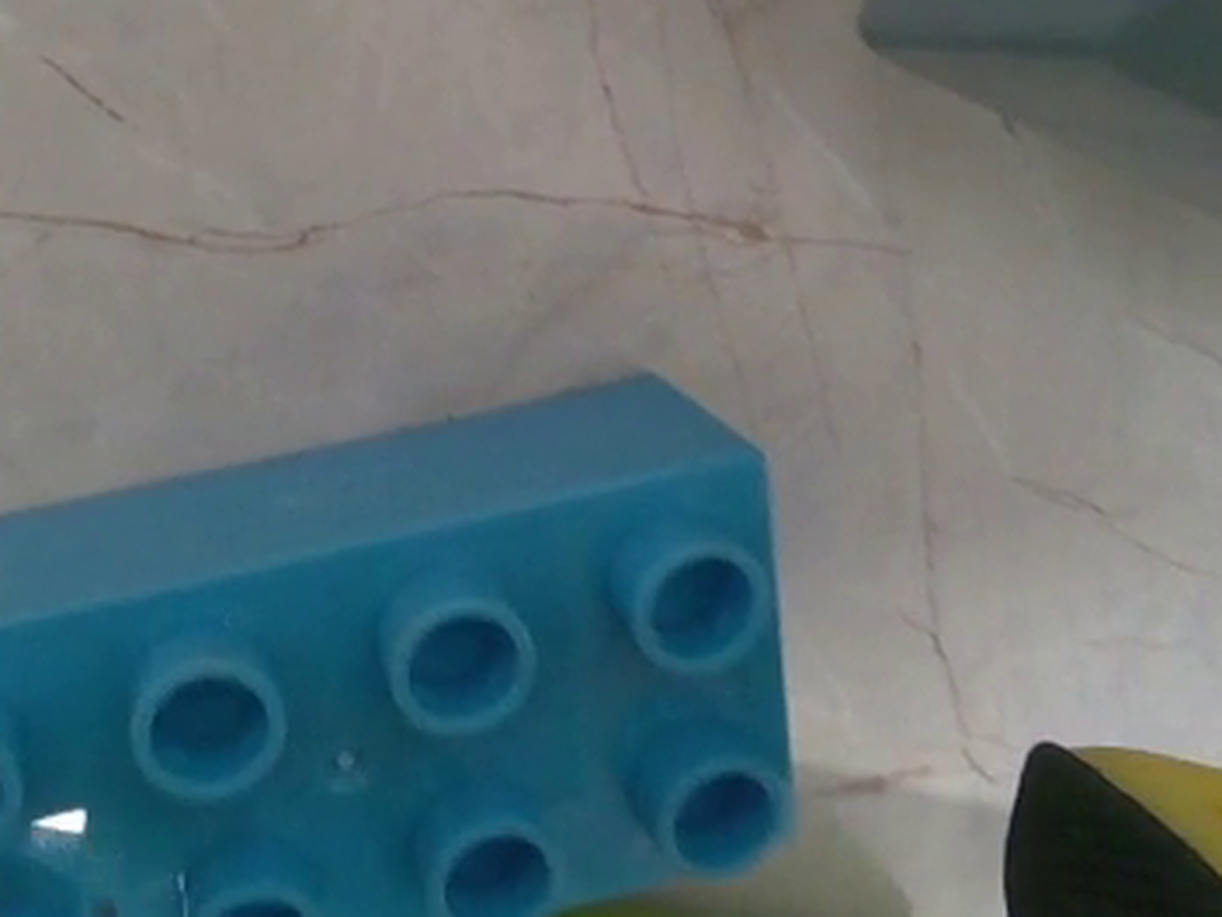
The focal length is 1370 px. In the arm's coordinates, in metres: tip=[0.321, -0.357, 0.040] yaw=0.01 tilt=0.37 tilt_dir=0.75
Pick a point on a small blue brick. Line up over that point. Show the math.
Small blue brick: at (244, 734)
Spot straight below the gripper: (439, 822)
Gap right in the picture ≈ -0.014 m
Gap up in the picture ≈ 0.010 m
Picture right, in the arm's axes = (cos(yaw), sin(yaw)) = (cos(0.01), sin(0.01)) = (1.000, 0.010)
Picture up, in the arm's axes = (-sin(yaw), cos(yaw)) = (-0.010, 1.000)
Move = gap right × picture right + gap up × picture up = -0.014 × (1.000, 0.010) + 0.010 × (-0.010, 1.000) = (-0.014, 0.010) m
Goal = tip + move = (0.321, -0.357) + (-0.014, 0.010) = (0.307, -0.347) m
Distance to move = √((-0.014)² + 0.010²) = 0.017 m
Already lined up (within 0.02 m)? 0.017 < 0.02, so yes
